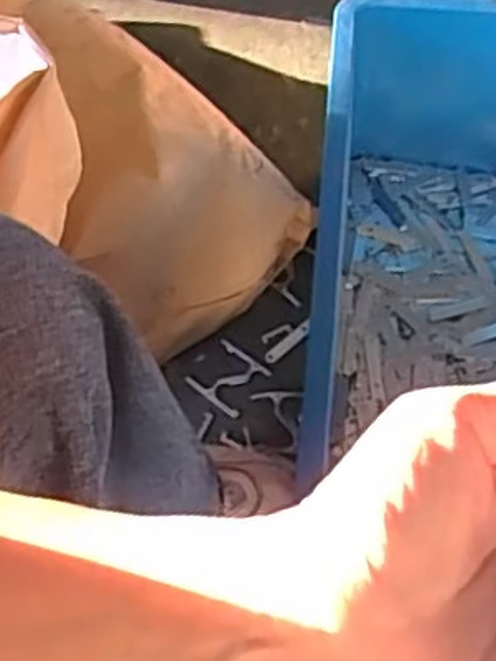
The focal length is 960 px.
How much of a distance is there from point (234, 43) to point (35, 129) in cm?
54.2

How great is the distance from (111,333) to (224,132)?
0.484 meters

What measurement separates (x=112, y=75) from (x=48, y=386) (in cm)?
55.9

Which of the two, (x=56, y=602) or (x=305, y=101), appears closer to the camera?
(x=56, y=602)

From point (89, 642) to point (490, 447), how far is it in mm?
100

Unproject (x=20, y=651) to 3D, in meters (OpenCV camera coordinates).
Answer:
(-0.047, 0.065, 0.205)

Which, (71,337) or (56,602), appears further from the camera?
(71,337)

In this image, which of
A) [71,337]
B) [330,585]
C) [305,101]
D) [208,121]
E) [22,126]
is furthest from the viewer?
[305,101]

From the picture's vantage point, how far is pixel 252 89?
948 millimetres

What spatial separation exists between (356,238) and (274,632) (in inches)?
25.10

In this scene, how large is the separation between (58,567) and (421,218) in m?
0.666

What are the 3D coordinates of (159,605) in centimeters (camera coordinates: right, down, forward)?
(-1.8, 5.5, 20.4)

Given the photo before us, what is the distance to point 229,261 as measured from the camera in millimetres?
778

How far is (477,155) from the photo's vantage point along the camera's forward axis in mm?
850

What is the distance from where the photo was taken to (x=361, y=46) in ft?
2.442

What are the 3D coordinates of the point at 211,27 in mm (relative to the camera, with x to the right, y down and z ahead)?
(-38, -321, 990)

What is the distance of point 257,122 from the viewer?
0.932m

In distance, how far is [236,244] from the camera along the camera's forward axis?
775 mm

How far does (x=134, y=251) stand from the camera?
766 mm

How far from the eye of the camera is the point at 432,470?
0.215 meters

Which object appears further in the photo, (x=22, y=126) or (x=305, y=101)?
(x=305, y=101)

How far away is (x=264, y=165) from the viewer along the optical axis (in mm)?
826

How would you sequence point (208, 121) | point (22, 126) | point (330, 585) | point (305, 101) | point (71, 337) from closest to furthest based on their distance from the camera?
point (330, 585) < point (71, 337) < point (22, 126) < point (208, 121) < point (305, 101)
